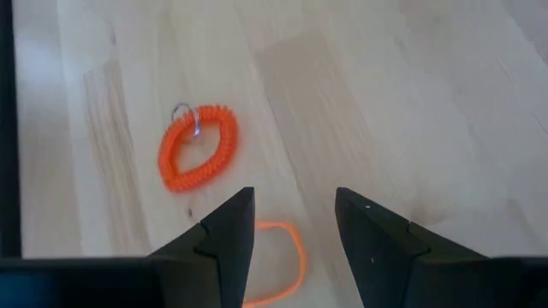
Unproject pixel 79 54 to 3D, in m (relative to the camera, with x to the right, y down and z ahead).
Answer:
(-0.150, -0.076, 0.213)

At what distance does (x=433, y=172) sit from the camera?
0.14m

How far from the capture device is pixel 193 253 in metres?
0.06

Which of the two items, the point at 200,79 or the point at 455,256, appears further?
the point at 200,79

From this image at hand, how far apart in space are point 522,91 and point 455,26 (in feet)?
0.16

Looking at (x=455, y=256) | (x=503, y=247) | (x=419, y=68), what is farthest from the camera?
(x=419, y=68)

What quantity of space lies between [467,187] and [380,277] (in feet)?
0.30

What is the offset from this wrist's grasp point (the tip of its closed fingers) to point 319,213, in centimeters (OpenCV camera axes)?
(1.4, 1.4, 3.8)

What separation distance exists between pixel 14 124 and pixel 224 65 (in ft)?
0.56

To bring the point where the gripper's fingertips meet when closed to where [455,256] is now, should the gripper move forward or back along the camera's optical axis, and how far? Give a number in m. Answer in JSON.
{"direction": "back", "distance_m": 0.050}

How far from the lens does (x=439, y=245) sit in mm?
64

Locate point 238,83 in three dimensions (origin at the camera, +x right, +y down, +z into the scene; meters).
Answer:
(-0.022, -0.044, 0.176)

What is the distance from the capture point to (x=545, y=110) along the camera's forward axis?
0.14 m

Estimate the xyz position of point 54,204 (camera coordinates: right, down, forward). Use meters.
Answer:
(-0.147, 0.035, 0.185)

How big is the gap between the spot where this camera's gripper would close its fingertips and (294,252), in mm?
49

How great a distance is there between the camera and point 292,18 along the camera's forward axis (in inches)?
7.06

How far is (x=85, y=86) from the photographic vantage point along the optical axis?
0.668 feet

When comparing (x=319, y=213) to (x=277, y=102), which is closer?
(x=319, y=213)

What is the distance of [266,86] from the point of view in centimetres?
17.1

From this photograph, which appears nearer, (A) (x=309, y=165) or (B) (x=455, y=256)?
(B) (x=455, y=256)

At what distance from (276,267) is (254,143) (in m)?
0.07

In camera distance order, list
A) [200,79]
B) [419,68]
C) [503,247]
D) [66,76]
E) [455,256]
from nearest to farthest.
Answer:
[455,256] < [503,247] < [419,68] < [200,79] < [66,76]

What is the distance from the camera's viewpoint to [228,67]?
181 mm

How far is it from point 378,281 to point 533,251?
4.01 inches

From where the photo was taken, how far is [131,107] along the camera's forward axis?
190mm

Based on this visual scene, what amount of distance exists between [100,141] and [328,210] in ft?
0.52

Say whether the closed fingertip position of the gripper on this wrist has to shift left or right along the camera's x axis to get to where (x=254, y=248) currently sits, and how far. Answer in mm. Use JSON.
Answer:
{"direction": "left", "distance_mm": 20}
